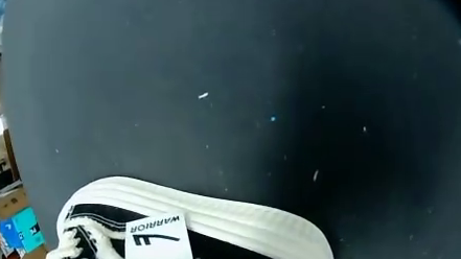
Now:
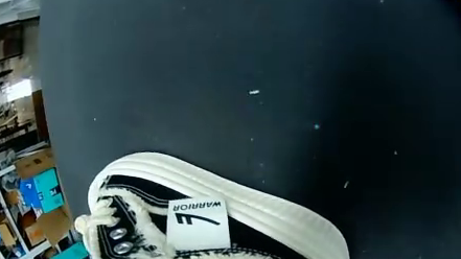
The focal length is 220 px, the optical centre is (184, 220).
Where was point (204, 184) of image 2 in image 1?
[162, 200]
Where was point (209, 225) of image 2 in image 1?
[169, 242]
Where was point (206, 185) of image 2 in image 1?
[164, 201]
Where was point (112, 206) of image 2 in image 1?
[76, 236]
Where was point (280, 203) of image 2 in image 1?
[245, 208]
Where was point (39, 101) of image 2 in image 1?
[7, 140]
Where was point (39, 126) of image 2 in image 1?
[12, 165]
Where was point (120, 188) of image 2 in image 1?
[82, 217]
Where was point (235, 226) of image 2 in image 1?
[197, 239]
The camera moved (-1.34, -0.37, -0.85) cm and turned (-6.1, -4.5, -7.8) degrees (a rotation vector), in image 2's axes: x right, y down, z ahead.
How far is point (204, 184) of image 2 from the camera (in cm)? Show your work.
Match in image 1: (162, 200)
Lens distortion: small
Corrected for the turn = (162, 200) rotated by (6.1, 4.5, 7.8) degrees = (184, 175)
Shift in x = 184 - 204 = -20 px
Pixels from centre = 184 - 184 = 0 px
Depth = (focal length * move right - pixels from centre * move ahead) / shift = (220 * (-1.34) - 0 * (-0.85)) / (-20) = (-294.8 - 0) / (-20) = -294.8 / (-20) = 14.7 cm
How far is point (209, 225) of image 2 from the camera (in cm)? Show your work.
Match in image 1: (169, 242)
Lens distortion: small
Corrected for the turn = (169, 242) rotated by (6.1, 4.5, 7.8) degrees = (185, 217)
Shift in x = 185 - 209 = -24 px
Pixels from centre = 185 - 184 = 1 px
Depth = (focal length * move right - pixels from centre * move ahead) / shift = (220 * (-1.34) - 1 * (-0.85)) / (-24) = (-294.8 - (-0.85)) / (-24) = -293.95 / (-24) = 12.2 cm
